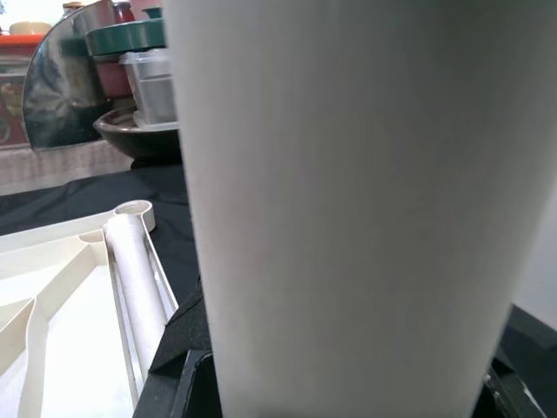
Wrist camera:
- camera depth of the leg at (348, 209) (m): 0.047
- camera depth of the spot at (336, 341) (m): 0.055
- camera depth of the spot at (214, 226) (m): 0.054
